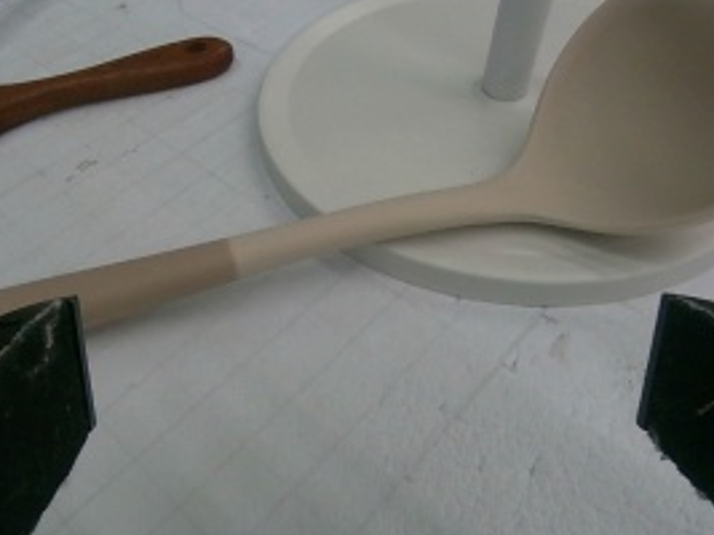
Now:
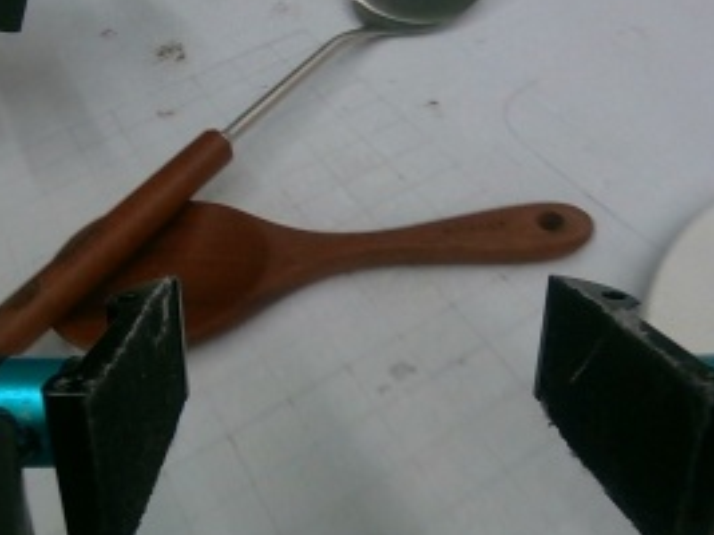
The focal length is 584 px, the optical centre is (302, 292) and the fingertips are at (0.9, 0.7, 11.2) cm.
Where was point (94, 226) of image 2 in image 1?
out of view
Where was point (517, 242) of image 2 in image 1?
[169, 63]
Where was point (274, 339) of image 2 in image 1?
out of view
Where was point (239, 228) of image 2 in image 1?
out of view
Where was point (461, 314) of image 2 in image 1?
[135, 123]
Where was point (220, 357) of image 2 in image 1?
out of view
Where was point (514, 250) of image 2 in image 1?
[170, 71]
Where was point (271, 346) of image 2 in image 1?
out of view
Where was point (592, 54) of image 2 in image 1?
out of view
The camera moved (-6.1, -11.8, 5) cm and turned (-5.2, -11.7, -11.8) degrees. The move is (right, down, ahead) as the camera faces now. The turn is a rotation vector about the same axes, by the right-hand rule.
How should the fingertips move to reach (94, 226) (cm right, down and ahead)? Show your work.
Match in image 1: out of view, so can't triangulate
Depth by eye ≈ 24.1 cm
Right of the camera = (x - centre x) · depth / focal length = (94 - 302) · 24.1 / 584 = -8.6 cm
Down from the camera = (y - centre y) · depth / focal length = (226 - 292) · 24.1 / 584 = -2.7 cm
From the fingertips = (right, down, depth) - fingertips = (-8.6, -2.7, 24.1) - (0.9, 0.7, 11.2) = (-9.5, -3.4, 12.9) cm
Between the fingers? no
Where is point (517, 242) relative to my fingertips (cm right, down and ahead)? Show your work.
Match in image 1: (169, 63)
Lens distortion: small
With the camera's turn undone = (169, 63) rotated by (5.2, 11.7, 11.8) degrees = (343, -7)
Disparity in y = -7 - 242 = -249 px
Pixels from centre = -7 - 292 = -299 px
Depth = (focal length · move down - pixels from centre · move ahead) / disparity = (584 · (-11.8) - (-299) · 5) / (-249) = (-6891.2 - (-1495)) / (-249) = -5396.2 / (-249) = 21.7 cm
Right of the camera = (x - centre x) · depth / focal length = (517 - 302) · 21.7 / 584 = 8.0 cm
Down from the camera = (y - centre y) · depth / focal length = (242 - 292) · 21.7 / 584 = -1.9 cm
From the fingertips = (right, down, depth) - fingertips = (8.0, -1.9, 21.7) - (0.9, 0.7, 11.2) = (7.1, -2.6, 10.5) cm
Between the fingers? no
